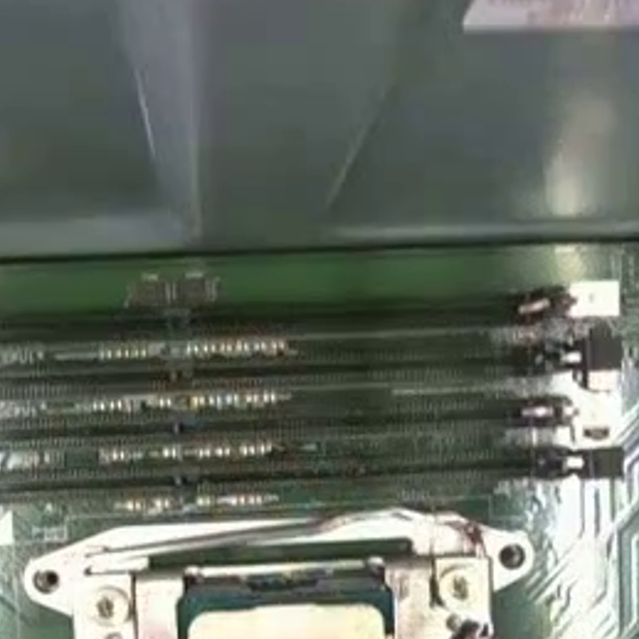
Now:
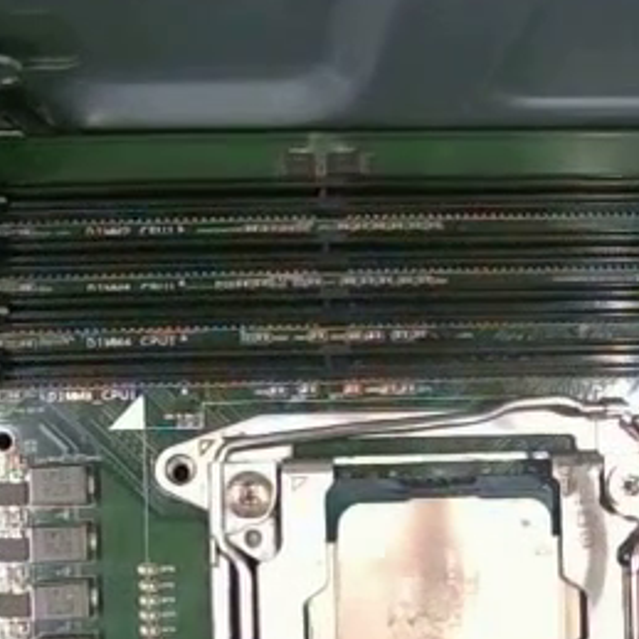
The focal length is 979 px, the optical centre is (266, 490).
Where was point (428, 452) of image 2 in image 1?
[273, 561]
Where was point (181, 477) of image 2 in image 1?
[48, 586]
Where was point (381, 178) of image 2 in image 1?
[226, 303]
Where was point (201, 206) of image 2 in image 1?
[56, 335]
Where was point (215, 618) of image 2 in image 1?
out of view
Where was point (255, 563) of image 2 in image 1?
out of view
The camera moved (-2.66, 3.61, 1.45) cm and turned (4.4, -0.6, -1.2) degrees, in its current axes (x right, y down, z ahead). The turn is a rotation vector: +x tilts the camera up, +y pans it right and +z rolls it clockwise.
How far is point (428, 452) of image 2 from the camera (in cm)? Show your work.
Match in image 1: (273, 561)
Lens distortion: small
With the camera's turn undone = (273, 561) rotated by (-4.4, 0.6, 1.2) degrees = (281, 637)
Disparity in y = 637 - 452 = 185 px
Pixels from centre = 637 - 490 = 147 px
Depth = (focal length * move down - pixels from centre * move ahead) / disparity = (979 * 3.61 - 147 * 1.45) / 185 = (3534.19 - 213.15) / 185 = 3321.04 / 185 = 18.0 cm
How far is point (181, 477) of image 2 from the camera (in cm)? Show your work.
Match in image 1: (48, 586)
Lens distortion: small
With the camera's turn undone = (48, 586) rotated by (-4.4, 0.6, 1.2) degrees = (54, 658)
Disparity in y = 658 - 477 = 181 px
Pixels from centre = 658 - 490 = 168 px
Depth = (focal length * move down - pixels from centre * move ahead) / disparity = (979 * 3.61 - 168 * 1.45) / 181 = (3534.19 - 243.6) / 181 = 3290.59 / 181 = 18.2 cm
